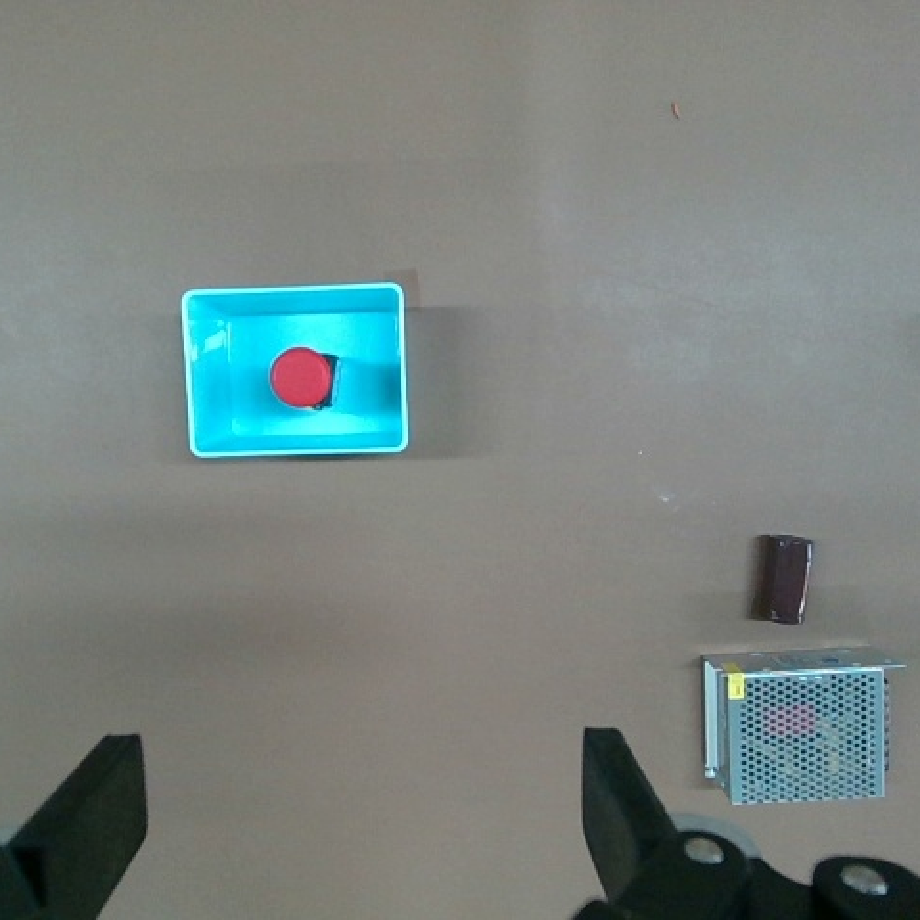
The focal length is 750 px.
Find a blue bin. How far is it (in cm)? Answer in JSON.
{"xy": [202, 376], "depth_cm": 50.1}
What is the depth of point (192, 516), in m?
0.566
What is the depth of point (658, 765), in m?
0.572
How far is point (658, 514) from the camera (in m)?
0.553
